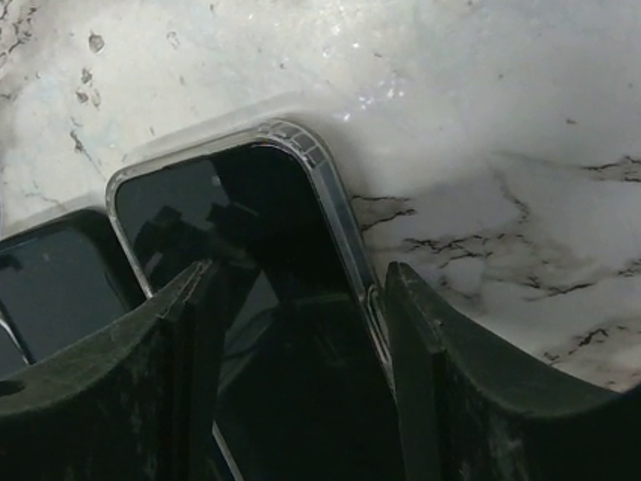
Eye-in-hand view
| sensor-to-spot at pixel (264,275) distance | 15.9 cm |
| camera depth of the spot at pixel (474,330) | 9.7 cm |
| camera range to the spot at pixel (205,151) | 15.2 cm |
